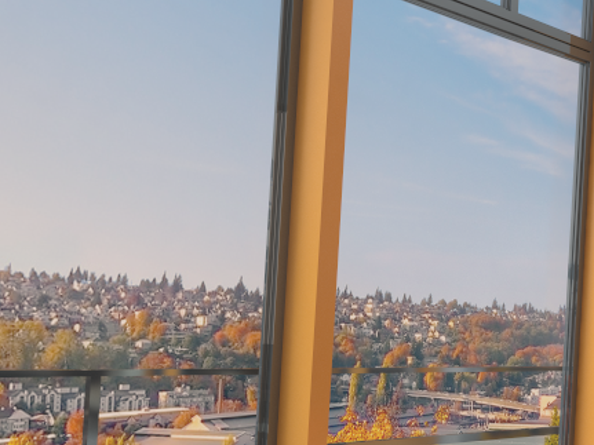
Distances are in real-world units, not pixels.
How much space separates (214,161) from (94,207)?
56cm

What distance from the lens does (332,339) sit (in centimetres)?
472

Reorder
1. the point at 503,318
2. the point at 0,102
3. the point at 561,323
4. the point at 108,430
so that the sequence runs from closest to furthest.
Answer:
the point at 0,102 → the point at 108,430 → the point at 503,318 → the point at 561,323

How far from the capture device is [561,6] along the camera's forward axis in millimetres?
6238

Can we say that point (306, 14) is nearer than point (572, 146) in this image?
Yes

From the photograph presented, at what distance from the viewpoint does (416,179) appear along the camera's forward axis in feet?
17.7

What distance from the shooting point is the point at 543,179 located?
6128 millimetres

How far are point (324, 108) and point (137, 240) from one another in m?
0.92

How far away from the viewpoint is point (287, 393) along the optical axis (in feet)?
15.5

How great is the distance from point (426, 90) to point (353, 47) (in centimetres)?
50

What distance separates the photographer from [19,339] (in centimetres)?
396

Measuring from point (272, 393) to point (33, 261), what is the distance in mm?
1160

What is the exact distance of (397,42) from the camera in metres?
5.30

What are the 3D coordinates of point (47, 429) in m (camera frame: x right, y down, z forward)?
(-0.81, 0.67, 4.03)

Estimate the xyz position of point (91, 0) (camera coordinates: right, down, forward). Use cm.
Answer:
(-67, -73, 416)

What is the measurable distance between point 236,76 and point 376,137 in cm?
83

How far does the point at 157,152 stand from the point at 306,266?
747 millimetres

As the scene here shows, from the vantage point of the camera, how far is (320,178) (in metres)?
4.69

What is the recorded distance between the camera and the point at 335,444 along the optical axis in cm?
502

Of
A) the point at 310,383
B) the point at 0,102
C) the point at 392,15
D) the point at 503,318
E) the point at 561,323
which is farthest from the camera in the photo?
the point at 561,323

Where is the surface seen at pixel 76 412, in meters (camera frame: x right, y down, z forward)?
(-0.73, 0.63, 4.11)

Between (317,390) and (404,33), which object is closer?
(317,390)
